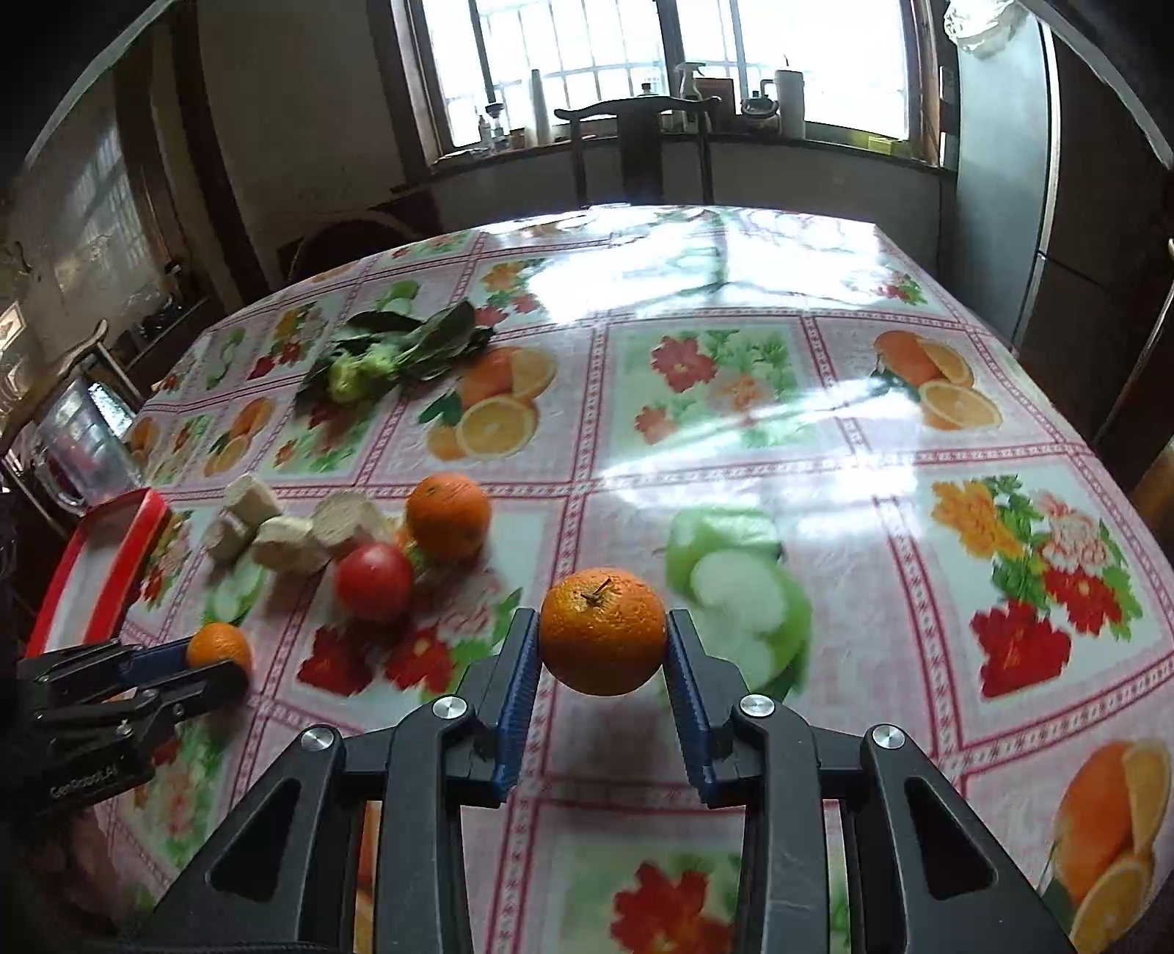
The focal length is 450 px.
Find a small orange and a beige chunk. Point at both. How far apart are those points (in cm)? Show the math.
Small orange: pixel (601, 627), depth ≈ 9.9 cm
Beige chunk: pixel (348, 521), depth ≈ 16.9 cm
Gap in the image plane ≈ 10.7 cm
Depth gap = 16.9 - 9.9 = 7.0 cm
Straight-line distance = sqrt(gap in the image plane^2 + depth gap^2) = sqrt(10.7^2 + 7.0^2) = 12.8 cm
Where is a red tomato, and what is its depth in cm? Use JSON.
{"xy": [373, 577], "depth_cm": 14.9}
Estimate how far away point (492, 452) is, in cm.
22.0
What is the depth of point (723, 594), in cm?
14.3
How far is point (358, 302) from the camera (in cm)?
34.4
